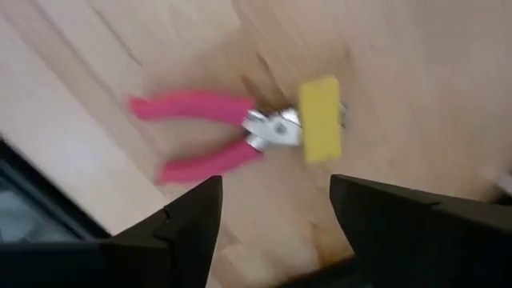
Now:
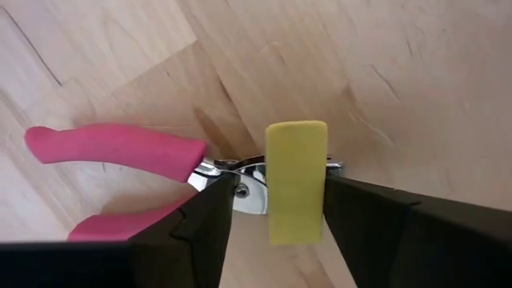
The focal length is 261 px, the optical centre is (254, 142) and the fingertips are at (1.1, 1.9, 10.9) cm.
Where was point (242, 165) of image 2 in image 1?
[280, 111]
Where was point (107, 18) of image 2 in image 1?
[176, 14]
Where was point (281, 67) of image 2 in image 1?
[302, 42]
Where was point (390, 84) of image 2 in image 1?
[374, 47]
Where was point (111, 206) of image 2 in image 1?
[177, 154]
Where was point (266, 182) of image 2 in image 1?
[299, 122]
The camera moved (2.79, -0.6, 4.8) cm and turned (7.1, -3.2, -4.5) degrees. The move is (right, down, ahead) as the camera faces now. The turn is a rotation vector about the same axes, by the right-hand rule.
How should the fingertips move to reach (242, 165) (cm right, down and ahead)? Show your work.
Match in image 1: (280, 111)
Lens distortion: small
Corrected for the turn = (280, 111) rotated by (-7.1, 3.2, 4.5) degrees = (296, 146)
Disparity in x = 296 − 242 = 54 px
Pixels from centre = 296 − 254 = 42 px
Depth = (focal length × move right − pixels from centre × move ahead) ÷ disparity = (261 × 2.79 − 42 × 4.8) ÷ 54 = (728.19 − 201.6) ÷ 54 = 526.59 ÷ 54 = 9.8 cm
Right of the camera = (x − centre x) × depth ÷ focal length = (242 − 254) × 9.8 ÷ 261 = -0.5 cm
Down from the camera = (y − centre y) × depth ÷ focal length = (165 − 142) × 9.8 ÷ 261 = 0.9 cm
From the fingertips = (right, down, depth) − fingertips = (-0.5, 0.9, 9.8) − (1.1, 1.9, 10.9) = (-1.6, -1.0, -1.1) cm
Between the fingers? maybe
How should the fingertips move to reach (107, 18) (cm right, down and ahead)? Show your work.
Match in image 1: (176, 14)
Lens distortion: small
Corrected for the turn = (176, 14) rotated by (-7.1, 3.2, 4.5) degrees = (204, 49)
Disparity in x = 204 − 107 = 97 px
Pixels from centre = 204 − 254 = -50 px
Depth = (focal length × move right − pixels from centre × move ahead) ÷ disparity = (261 × 2.79 − (-50) × 4.8) ÷ 97 = (728.19 − (-240)) ÷ 97 = 968.19 ÷ 97 = 10.0 cm
Right of the camera = (x − centre x) × depth ÷ focal length = (107 − 254) × 10.0 ÷ 261 = -5.6 cm
Down from the camera = (y − centre y) × depth ÷ focal length = (18 − 142) × 10.0 ÷ 261 = -4.8 cm
From the fingertips = (right, down, depth) − fingertips = (-5.6, -4.8, 10.0) − (1.1, 1.9, 10.9) = (-6.7, -6.7, -0.9) cm
Between the fingers? no
